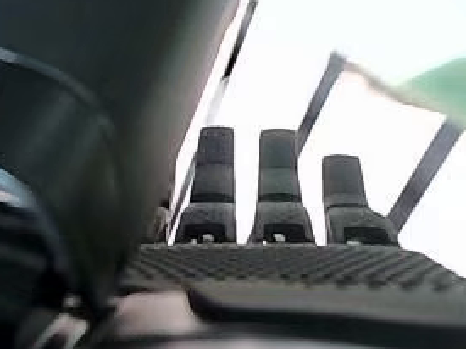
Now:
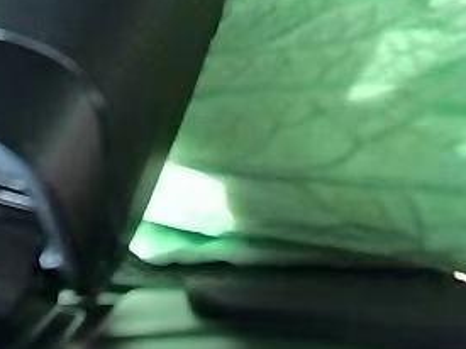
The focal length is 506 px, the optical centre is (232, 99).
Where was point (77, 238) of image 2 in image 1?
on the gripper
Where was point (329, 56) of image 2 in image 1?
out of view
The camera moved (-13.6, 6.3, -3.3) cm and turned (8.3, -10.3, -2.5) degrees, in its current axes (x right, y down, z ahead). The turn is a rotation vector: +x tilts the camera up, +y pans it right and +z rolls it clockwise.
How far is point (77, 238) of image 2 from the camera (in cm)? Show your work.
Match in image 1: it moves with the camera, so can't triangulate
Depth by eye ≈ 5.4 cm
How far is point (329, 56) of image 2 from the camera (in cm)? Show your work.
Match in image 1: out of view, so can't triangulate
Depth by eye ≈ 7.3 cm
